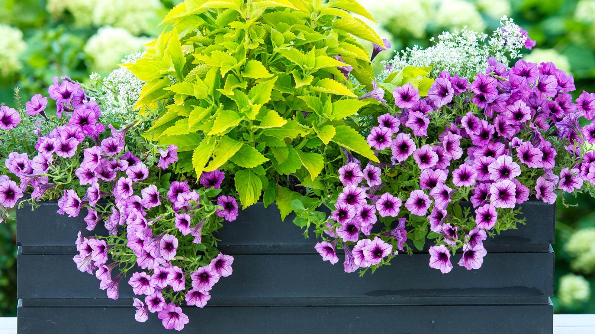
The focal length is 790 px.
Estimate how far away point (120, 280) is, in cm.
112.5
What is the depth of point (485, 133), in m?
1.107
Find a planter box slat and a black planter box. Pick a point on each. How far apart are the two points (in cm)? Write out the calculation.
Planter box slat: at (258, 230), depth ≈ 111.1 cm
Black planter box: at (300, 284), depth ≈ 112.0 cm
Offset across the image ≈ 9.8 cm
Depth offset = 112.0 − 111.1 = 0.9 cm
Distance = √(offset across the image² + depth offset²) = √(9.8² + 0.9²) = 9.8 cm
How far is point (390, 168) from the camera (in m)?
1.143
